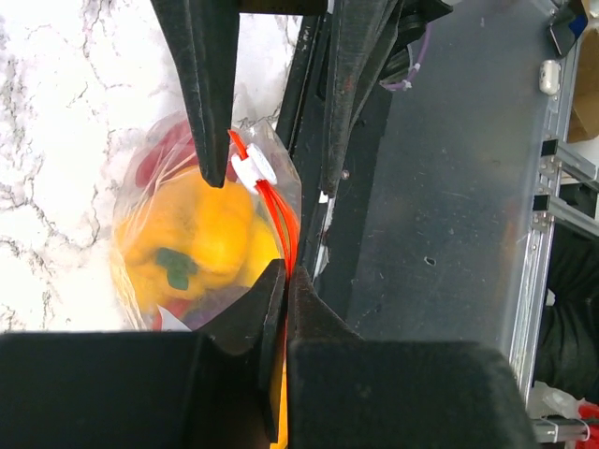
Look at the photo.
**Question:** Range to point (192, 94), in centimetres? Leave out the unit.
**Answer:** 11.7

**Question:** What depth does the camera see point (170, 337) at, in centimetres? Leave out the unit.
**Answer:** 3.4

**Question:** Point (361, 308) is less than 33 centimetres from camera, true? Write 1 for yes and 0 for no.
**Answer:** 0

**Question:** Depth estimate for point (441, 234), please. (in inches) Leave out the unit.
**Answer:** 22.1

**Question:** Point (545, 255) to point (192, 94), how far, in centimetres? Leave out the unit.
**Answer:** 76.4

